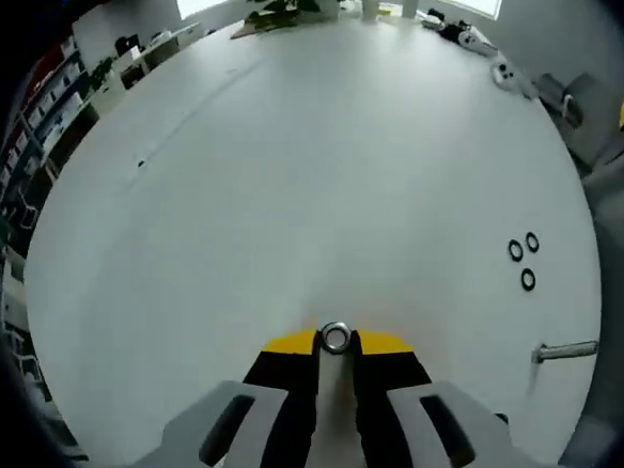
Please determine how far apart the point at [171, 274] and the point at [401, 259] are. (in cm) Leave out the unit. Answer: 16.9
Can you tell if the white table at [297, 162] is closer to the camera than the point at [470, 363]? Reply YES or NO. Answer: NO.
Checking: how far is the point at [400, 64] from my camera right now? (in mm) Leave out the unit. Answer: 267
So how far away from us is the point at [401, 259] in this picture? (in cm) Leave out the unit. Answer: 13.7
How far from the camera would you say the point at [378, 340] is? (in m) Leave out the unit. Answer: 0.089
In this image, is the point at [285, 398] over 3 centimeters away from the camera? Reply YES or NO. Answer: YES.
